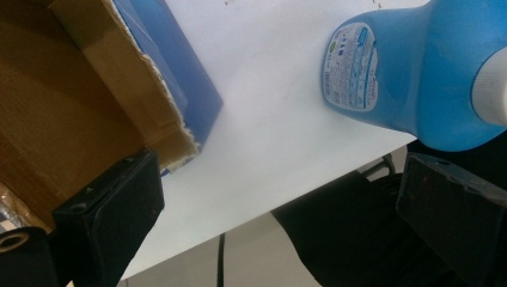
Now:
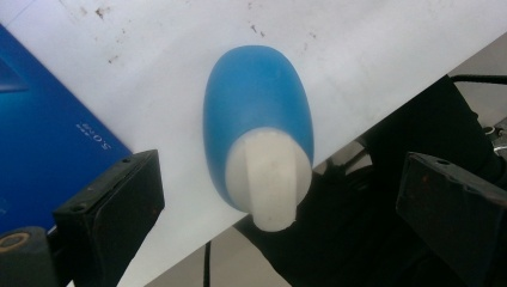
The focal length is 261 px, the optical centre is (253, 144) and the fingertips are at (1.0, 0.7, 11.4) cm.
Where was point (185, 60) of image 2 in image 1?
[300, 16]
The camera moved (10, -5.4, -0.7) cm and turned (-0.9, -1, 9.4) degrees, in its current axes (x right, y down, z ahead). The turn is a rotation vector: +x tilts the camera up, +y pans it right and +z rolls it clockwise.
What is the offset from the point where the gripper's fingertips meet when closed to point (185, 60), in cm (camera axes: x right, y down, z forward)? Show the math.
In image 1: (300, 16)
Lens distortion: small
With the camera's turn undone = (300, 16) rotated by (0.9, 1, -9.4) degrees = (283, 4)
Parallax in x = 283 - 185 = 98 px
Pixels from centre = 283 - 253 = 30 px
Depth = (focal length × move right - pixels from centre × move ahead) / parallax = (261 × 10 - 30 × (-0.7)) / 98 = (2610 - (-21)) / 98 = 2631 / 98 = 26.8 cm
Right of the camera = (x - centre x) × depth / focal length = (185 - 253) × 26.8 / 261 = -7.0 cm
Down from the camera = (y - centre y) × depth / focal length = (60 - 144) × 26.8 / 261 = -8.6 cm
Offset = (right, down, depth) - fingertips = (-7.0, -8.6, 26.8) - (1.0, 0.7, 11.4) = (-8.0, -9.3, 15.4) cm
Is that point where the fingertips would close? no
